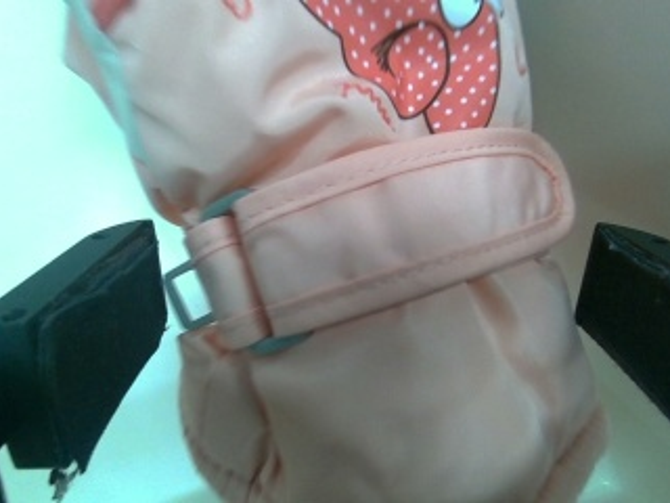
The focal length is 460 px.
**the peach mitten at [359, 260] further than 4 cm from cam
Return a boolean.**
true

